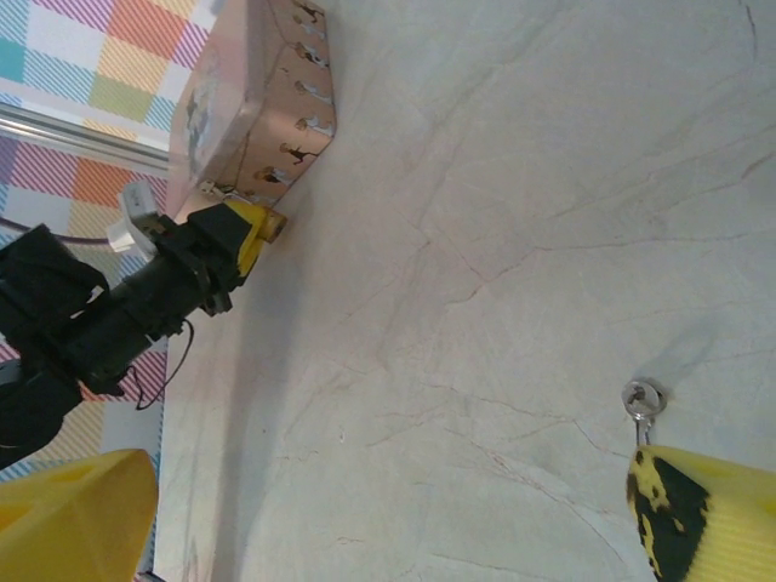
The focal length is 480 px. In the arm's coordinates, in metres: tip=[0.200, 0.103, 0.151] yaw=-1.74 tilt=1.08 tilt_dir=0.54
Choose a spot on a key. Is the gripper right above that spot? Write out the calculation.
Key: at (640, 403)
Spot straight below the gripper: (681, 446)
Gap right in the picture ≈ -0.013 m
Gap up in the picture ≈ 0.017 m
Picture right, in the arm's axes = (cos(yaw), sin(yaw)) = (cos(-1.74), sin(-1.74)) = (-0.168, -0.986)
Picture up, in the arm's axes = (-sin(yaw), cos(yaw)) = (0.986, -0.168)
Move = gap right × picture right + gap up × picture up = -0.013 × (-0.168, -0.986) + 0.017 × (0.986, -0.168) = (0.019, 0.010) m
New position = tip + move = (0.200, 0.103) + (0.019, 0.010) = (0.219, 0.113) m
Length of the move = √(0.019² + 0.010²) = 0.021 m
Lined up (within 0.02 m)? 0.021 ≥ 0.02, so no
